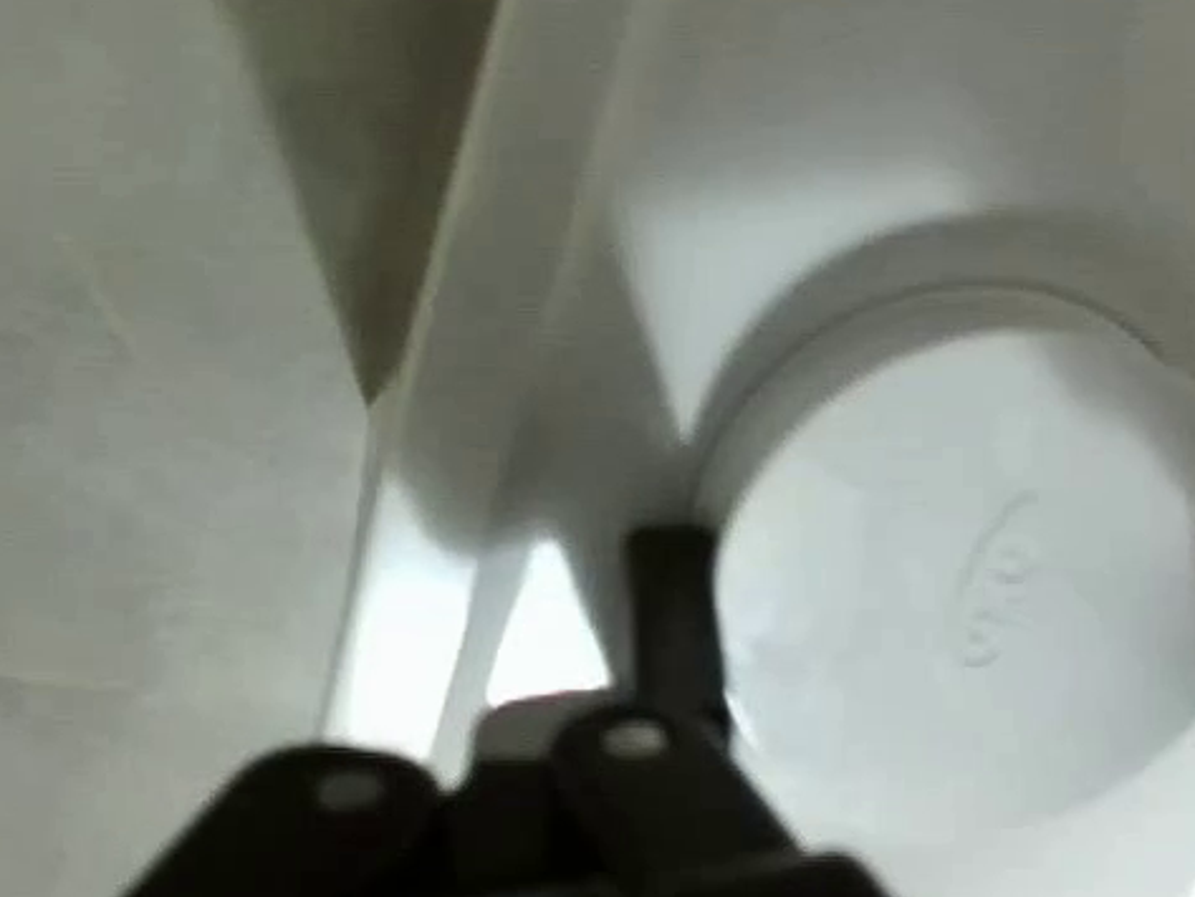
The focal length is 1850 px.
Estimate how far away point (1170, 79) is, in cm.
15.5
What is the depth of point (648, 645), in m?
0.144
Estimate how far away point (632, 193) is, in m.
0.157
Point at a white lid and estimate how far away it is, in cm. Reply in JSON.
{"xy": [978, 481], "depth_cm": 15.8}
